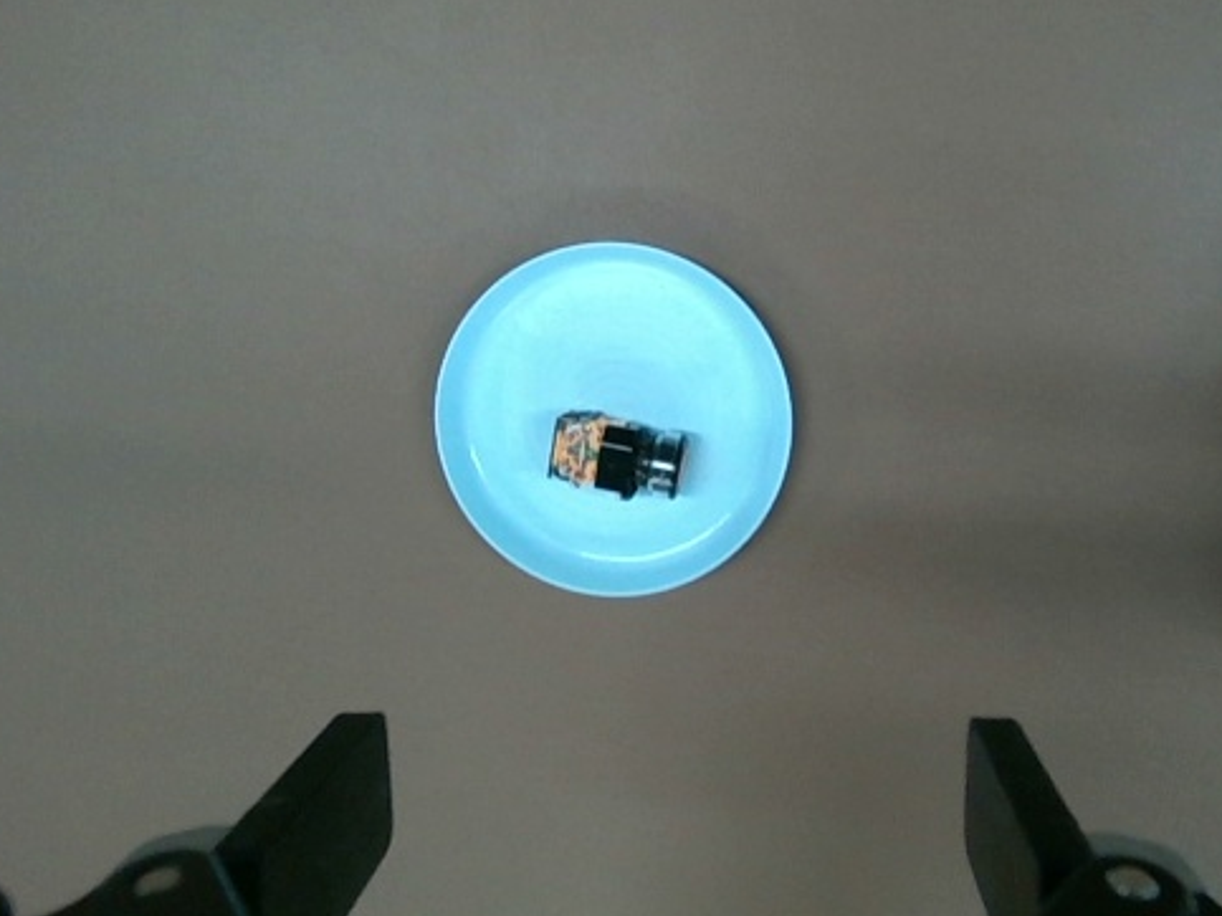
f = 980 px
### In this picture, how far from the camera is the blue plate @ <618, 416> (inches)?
Around 21 in.

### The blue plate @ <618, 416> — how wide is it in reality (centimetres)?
Around 19 cm.

